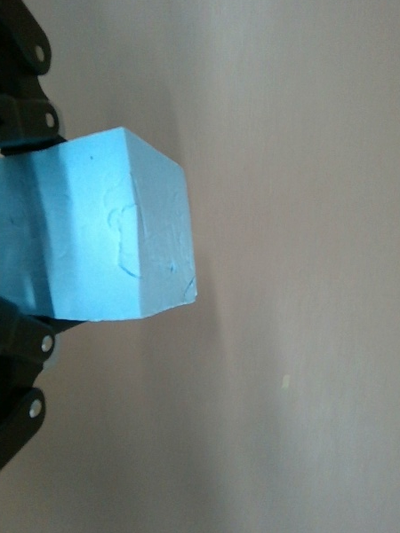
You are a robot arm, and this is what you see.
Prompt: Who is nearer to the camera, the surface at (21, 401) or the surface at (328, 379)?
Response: surface at (21, 401)

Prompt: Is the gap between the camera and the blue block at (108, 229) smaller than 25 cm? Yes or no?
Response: yes

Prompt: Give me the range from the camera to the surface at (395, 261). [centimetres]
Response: 24.3

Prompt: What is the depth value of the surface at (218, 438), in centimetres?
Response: 27.9

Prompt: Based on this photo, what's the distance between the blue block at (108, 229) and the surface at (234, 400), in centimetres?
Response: 21.0

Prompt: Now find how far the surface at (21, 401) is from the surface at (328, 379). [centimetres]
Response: 22.1

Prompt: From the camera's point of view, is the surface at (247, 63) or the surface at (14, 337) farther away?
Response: surface at (247, 63)

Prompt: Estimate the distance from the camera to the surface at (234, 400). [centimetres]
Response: 27.4

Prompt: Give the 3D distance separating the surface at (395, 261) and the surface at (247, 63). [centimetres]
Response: 17.6

